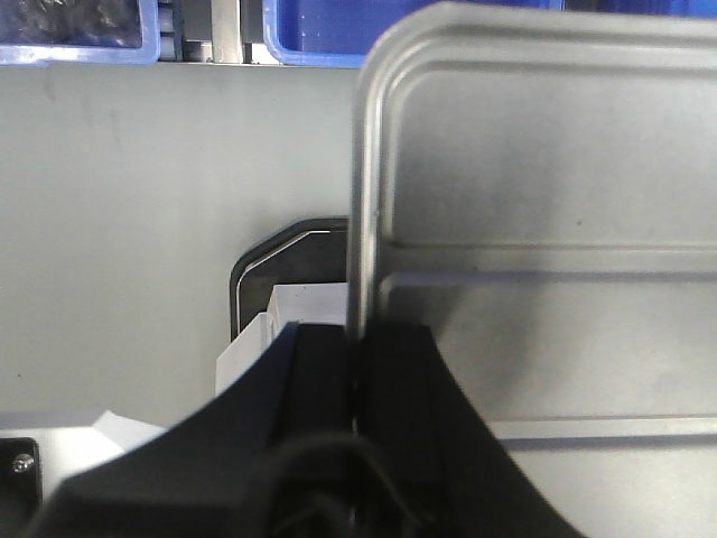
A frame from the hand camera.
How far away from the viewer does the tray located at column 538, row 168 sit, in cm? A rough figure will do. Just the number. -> 13
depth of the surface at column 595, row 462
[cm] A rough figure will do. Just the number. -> 15
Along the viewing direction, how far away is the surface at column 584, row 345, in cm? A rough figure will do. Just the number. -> 14
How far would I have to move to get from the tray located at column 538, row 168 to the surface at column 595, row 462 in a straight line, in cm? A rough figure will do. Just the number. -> 8
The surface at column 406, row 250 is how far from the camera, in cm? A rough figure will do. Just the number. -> 13
